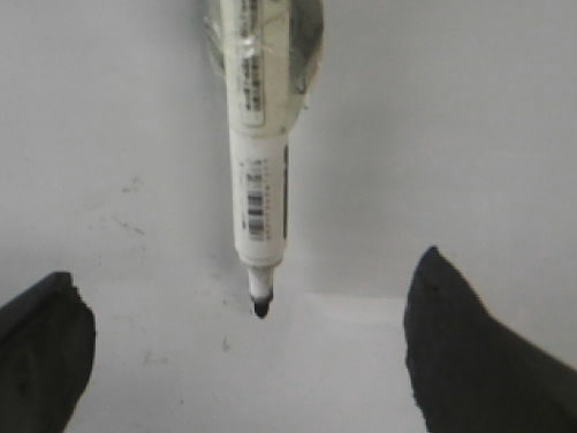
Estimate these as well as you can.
> Q: Based on the wrist camera image, which vertical direction must the end effector shift to point directly at the marker at (267,53)?
up
> How far forward, along the gripper's axis, is the marker at (267,53) from the tips of the jaws?
2.7 cm
> What's the horizontal offset of the marker at (267,53) from the tool tip in this view?
0.5 cm right
